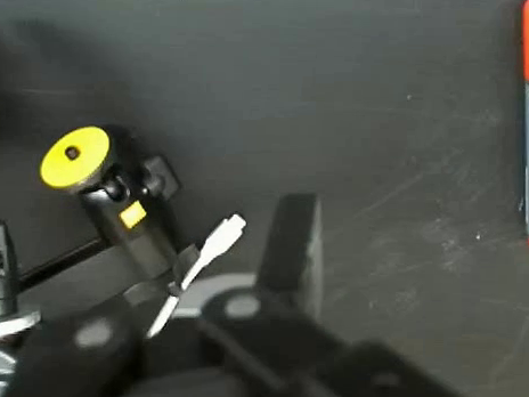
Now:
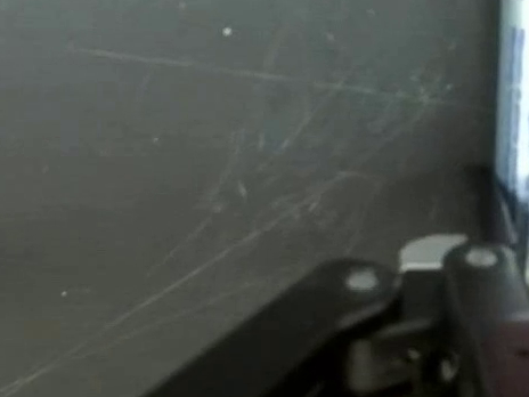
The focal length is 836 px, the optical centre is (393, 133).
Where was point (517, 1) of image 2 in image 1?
out of view
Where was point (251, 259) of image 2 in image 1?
[417, 187]
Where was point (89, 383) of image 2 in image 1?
[344, 243]
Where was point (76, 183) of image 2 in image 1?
[342, 159]
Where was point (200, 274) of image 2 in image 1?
[394, 194]
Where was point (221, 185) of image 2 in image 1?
[405, 157]
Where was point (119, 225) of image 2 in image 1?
[360, 175]
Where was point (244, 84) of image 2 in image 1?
[415, 117]
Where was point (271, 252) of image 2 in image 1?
[426, 183]
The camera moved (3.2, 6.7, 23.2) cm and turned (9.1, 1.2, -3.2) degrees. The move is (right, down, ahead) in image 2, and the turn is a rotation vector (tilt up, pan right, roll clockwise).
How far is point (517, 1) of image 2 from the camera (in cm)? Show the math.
Match in image 1: out of view, so can't triangulate
Depth by eye ≈ 15.0 cm
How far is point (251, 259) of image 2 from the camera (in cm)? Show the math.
Match in image 1: (417, 187)
Lens distortion: small
Corrected for the turn = (417, 187) rotated by (-9.1, -1.2, 3.2) degrees = (393, 324)
Parallax in x = 393 - 251 = 142 px
Pixels from centre = 393 - 393 = 0 px
Depth = (focal length × move right - pixels from centre × move ahead) / parallax = (836 × 3.2 - 0 × 23.2) / 142 = (2675.2 - 0) / 142 = 2675.2 / 142 = 18.8 cm
